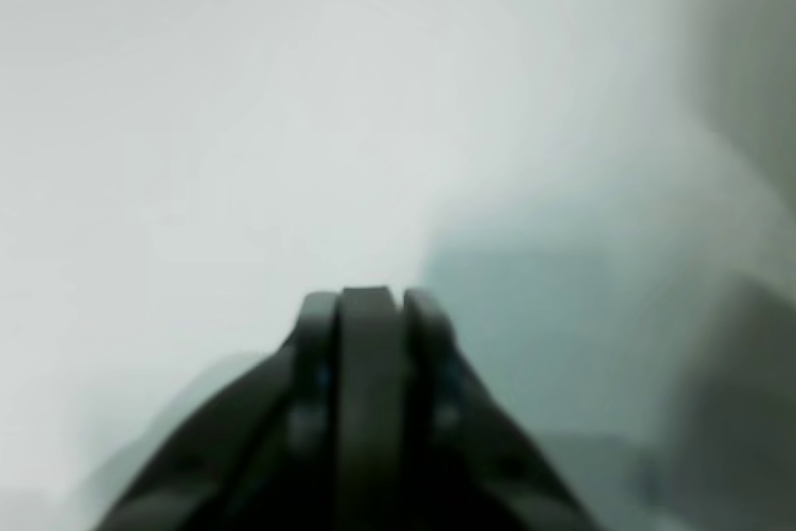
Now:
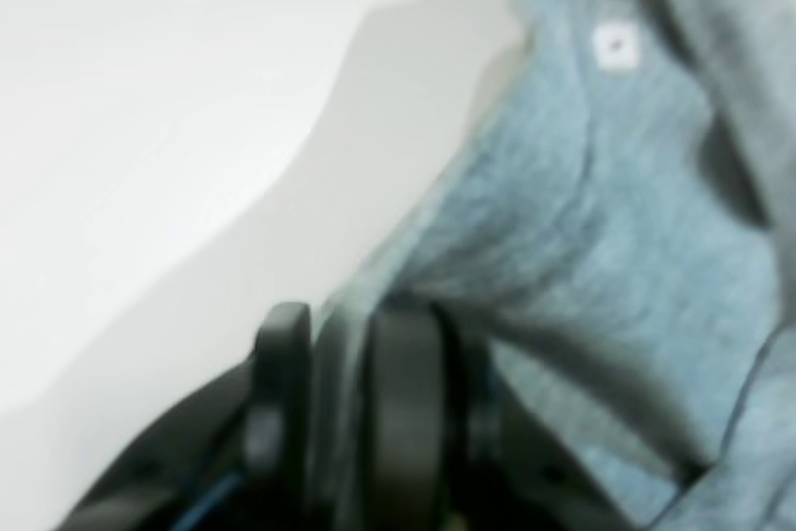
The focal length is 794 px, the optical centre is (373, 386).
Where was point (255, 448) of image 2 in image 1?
on the gripper
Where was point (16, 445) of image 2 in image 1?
out of view
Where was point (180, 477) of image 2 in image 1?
on the gripper
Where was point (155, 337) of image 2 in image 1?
out of view
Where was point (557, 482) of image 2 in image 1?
on the gripper
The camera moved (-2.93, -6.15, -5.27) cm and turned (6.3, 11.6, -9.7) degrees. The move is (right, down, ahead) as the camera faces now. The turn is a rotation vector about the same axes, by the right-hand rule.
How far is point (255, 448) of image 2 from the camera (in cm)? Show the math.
Match in image 1: it moves with the camera, so can't triangulate
Depth by eye ≈ 8.8 cm
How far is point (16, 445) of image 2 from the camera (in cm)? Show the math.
Match in image 1: out of view, so can't triangulate
Depth by eye ≈ 17.4 cm
